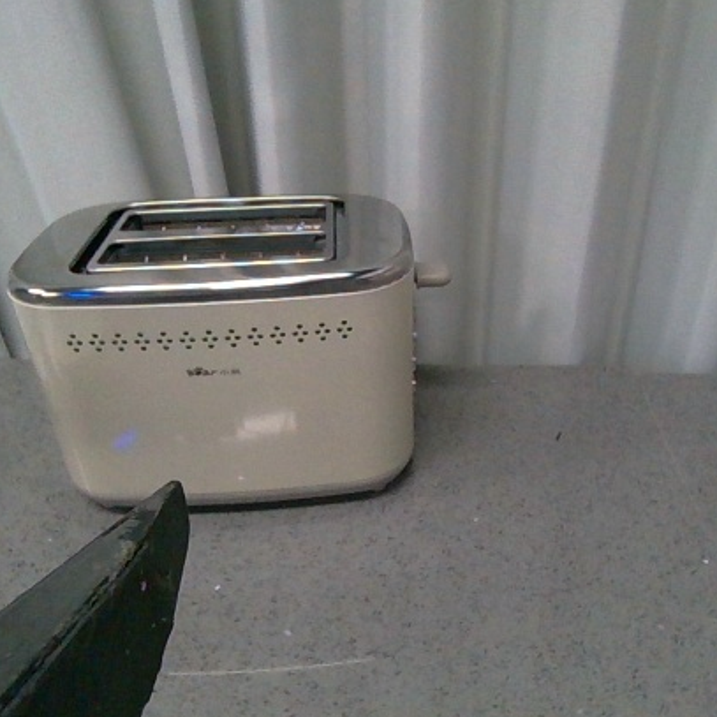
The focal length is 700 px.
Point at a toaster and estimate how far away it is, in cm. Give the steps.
Pixel: (221, 344)
Edges: (31, 357), (413, 345)
Size in pixels = √((413 − 31)² + (357 − 345)²) = 382 px
Physical size ≈ 24.0 cm
Depth = focal length × physical size / size in pixels = 700 × 24.0 / 382 = 44.0 cm
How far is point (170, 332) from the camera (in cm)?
41.7
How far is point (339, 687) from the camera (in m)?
0.384
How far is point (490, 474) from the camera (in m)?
0.535
